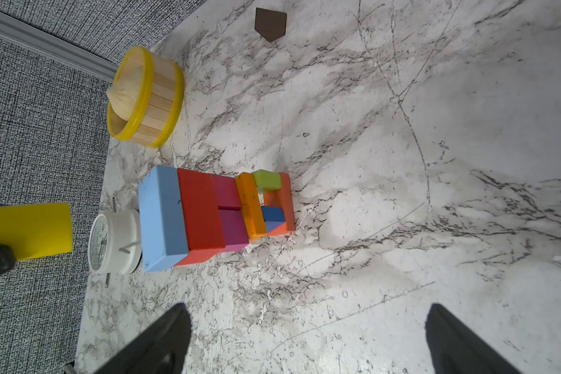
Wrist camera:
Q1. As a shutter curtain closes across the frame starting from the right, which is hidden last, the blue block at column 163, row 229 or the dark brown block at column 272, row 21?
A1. the blue block

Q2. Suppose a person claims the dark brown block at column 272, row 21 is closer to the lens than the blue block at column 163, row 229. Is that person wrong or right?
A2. wrong

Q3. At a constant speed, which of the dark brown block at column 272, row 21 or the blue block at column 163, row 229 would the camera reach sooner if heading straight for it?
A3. the blue block

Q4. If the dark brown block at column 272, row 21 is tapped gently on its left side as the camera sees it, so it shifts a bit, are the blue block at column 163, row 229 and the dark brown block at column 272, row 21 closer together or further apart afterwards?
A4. further apart

